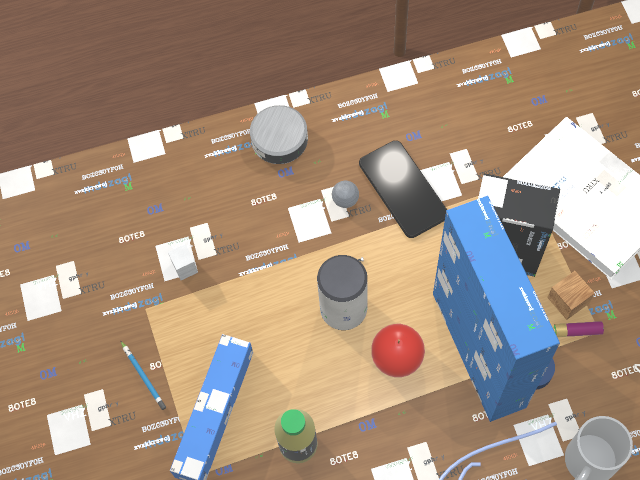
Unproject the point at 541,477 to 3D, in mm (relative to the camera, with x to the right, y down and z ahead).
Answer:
(290, 311, 1459)

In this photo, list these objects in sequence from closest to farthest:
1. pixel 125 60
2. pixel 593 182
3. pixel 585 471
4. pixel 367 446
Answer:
pixel 585 471, pixel 367 446, pixel 593 182, pixel 125 60

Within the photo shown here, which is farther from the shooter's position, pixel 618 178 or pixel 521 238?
pixel 618 178

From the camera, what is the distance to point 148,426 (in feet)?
4.937

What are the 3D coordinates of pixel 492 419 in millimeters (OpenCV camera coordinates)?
(229, 239, 1479)

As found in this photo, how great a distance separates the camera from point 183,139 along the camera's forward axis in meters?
1.679

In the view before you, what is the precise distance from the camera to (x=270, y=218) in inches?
63.85

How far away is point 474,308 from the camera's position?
1343 millimetres

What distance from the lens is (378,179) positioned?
1630 millimetres

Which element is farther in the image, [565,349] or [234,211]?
[234,211]

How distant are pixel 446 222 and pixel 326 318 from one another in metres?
0.276

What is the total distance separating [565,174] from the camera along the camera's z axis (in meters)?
1.606

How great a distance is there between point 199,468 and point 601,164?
715 millimetres

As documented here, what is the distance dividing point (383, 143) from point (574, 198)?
0.292 m

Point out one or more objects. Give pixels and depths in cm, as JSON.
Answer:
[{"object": "pen", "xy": [143, 376], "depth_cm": 152.5}, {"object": "block", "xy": [183, 262], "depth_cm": 155.4}]

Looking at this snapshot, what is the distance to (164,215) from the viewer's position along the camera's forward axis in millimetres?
1630

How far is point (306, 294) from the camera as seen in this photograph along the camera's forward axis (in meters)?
1.571

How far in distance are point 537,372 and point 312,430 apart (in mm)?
290
